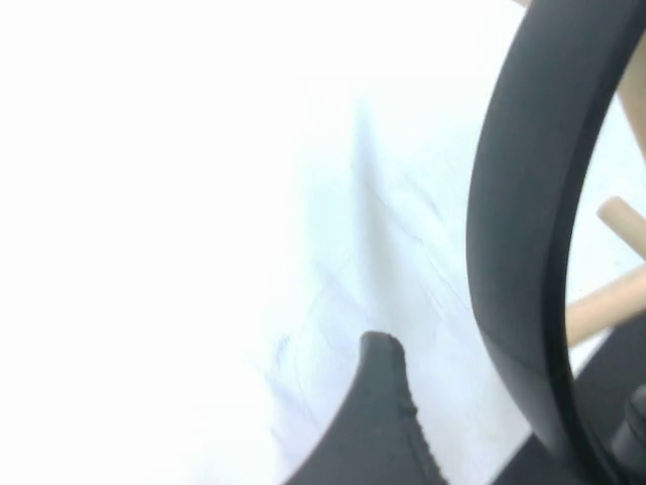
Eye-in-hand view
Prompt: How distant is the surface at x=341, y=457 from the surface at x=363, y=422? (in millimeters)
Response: 8mm

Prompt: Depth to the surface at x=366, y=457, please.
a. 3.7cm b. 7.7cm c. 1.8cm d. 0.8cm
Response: b

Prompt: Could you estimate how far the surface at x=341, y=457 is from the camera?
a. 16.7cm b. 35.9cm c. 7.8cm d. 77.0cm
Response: c

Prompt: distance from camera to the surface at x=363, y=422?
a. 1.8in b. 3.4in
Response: b

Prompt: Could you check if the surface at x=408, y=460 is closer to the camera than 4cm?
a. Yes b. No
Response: b

